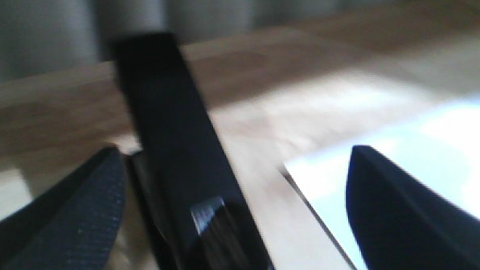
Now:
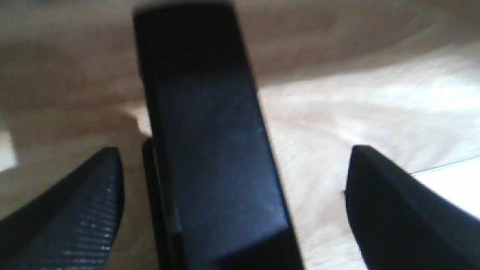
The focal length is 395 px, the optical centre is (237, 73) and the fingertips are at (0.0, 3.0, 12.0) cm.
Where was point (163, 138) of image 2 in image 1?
[142, 122]
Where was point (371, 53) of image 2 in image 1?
[292, 77]
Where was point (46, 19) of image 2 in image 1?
[35, 87]
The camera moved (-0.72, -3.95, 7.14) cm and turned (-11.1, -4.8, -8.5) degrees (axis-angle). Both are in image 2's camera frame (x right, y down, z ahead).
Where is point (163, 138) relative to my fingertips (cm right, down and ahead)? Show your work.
Same point in image 1: (142, 122)
Lens distortion: small
Without the rotation = (142, 122) rotated by (11.1, 4.8, 8.5) degrees = (176, 33)
Parallax in y = 33 - 138 = -105 px
Pixels from centre = 33 - 73 = -40 px
Depth = (focal length * move down - pixels from centre * move ahead) / parallax = (395 * (-3.95) - (-40) * 7.14) / (-105) = (-1560.25 - (-285.6)) / (-105) = -1274.65 / (-105) = 12.1 cm
Right of the camera = (x - centre x) * depth / focal length = (163 - 237) * 12.1 / 395 = -2.3 cm
Down from the camera = (y - centre y) * depth / focal length = (138 - 73) * 12.1 / 395 = 2.0 cm
From the fingertips = (right, down, depth) - fingertips = (-2.3, 2.0, 12.1) - (0.0, 3.0, 12.0) = (-2.3, -1.0, 0.1) cm
Is that point where the fingertips would close? maybe
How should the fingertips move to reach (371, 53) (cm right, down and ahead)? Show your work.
Same point in image 1: (292, 77)
Lens distortion: small
Without the rotation = (292, 77) rotated by (11.1, 4.8, 8.5) degrees = (332, 10)
Parallax in y = 10 - 53 = -43 px
Pixels from centre = 10 - 73 = -63 px
Depth = (focal length * move down - pixels from centre * move ahead) / parallax = (395 * (-3.95) - (-63) * 7.14) / (-43) = (-1560.25 - (-449.82)) / (-43) = -1110.43 / (-43) = 25.8 cm
Right of the camera = (x - centre x) * depth / focal length = (371 - 237) * 25.8 / 395 = 8.8 cm
Down from the camera = (y - centre y) * depth / focal length = (53 - 73) * 25.8 / 395 = -1.3 cm
From the fingertips = (right, down, depth) - fingertips = (8.8, -1.3, 25.8) - (0.0, 3.0, 12.0) = (8.8, -4.3, 13.8) cm
Is that point where the fingertips would close? no
